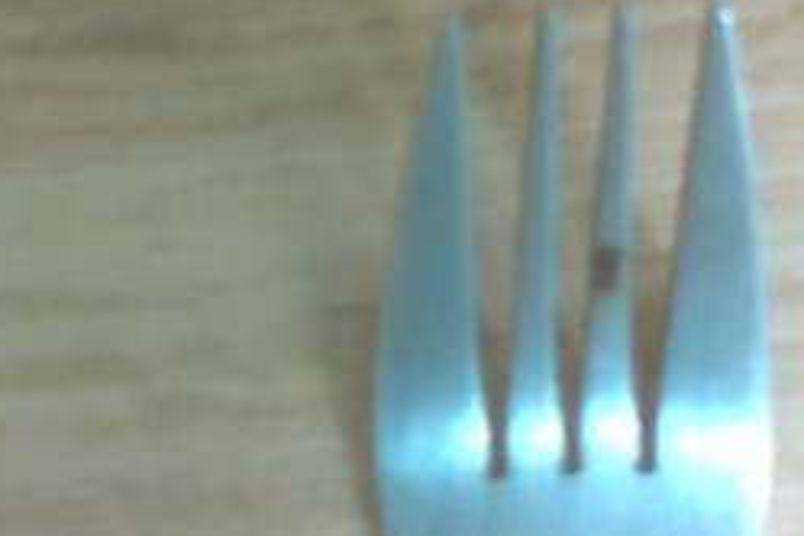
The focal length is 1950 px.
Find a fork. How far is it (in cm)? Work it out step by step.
Location: (579, 502)
Opposite edges: (379, 511), (763, 511)
Span in the image = 763 - 379 = 384 px
Real span ≈ 2.7 cm
Distance from the camera = focal length * real span / span in the image = 1950 * 2.7 / 384 = 13.7 cm
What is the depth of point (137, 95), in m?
0.15
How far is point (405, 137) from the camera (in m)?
0.14
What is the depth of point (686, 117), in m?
0.14
